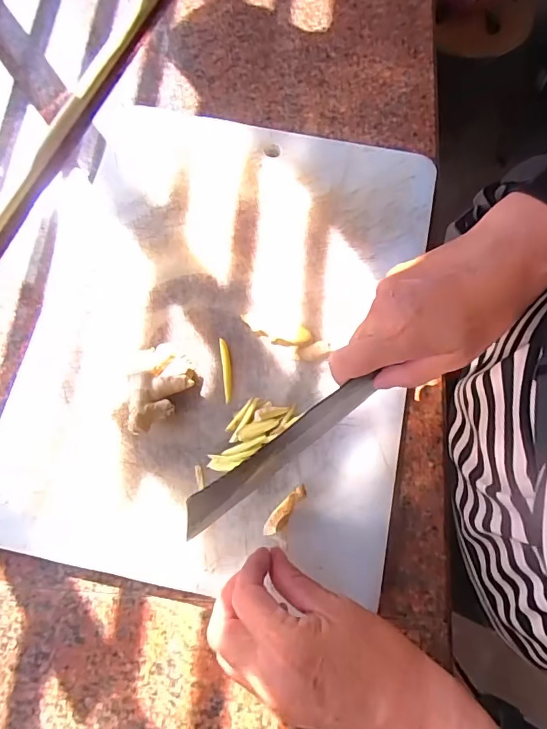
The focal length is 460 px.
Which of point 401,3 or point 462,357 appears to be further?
point 401,3

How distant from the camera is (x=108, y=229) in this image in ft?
1.359

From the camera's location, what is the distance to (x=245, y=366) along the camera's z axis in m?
0.373

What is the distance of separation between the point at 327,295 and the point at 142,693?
1.071 ft

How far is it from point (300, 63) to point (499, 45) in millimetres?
983

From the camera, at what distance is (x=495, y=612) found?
316 mm

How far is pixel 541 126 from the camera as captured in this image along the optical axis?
4.746 feet

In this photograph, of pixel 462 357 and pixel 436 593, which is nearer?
pixel 462 357

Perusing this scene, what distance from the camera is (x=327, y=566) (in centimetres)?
32.5

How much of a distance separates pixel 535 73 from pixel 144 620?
5.312 ft

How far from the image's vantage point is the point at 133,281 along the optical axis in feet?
1.300

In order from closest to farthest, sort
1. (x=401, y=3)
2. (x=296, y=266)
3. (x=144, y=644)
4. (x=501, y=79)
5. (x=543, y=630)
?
(x=543, y=630)
(x=144, y=644)
(x=296, y=266)
(x=401, y=3)
(x=501, y=79)

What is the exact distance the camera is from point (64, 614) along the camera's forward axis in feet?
1.112

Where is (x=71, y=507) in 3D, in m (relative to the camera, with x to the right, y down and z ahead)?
(-0.149, 0.106, 0.340)

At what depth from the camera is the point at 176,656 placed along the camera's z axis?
330mm

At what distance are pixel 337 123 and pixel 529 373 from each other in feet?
1.074

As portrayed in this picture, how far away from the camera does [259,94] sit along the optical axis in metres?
0.475

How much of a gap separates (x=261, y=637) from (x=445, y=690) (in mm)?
98

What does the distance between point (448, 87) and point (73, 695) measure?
1.476 metres

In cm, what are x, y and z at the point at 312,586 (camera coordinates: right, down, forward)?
(2.4, 13.7, 28.4)

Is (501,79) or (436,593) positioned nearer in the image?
(436,593)

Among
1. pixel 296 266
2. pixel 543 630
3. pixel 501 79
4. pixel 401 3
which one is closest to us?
pixel 543 630

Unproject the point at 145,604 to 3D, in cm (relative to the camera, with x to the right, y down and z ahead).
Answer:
(-9.5, 17.7, 34.1)
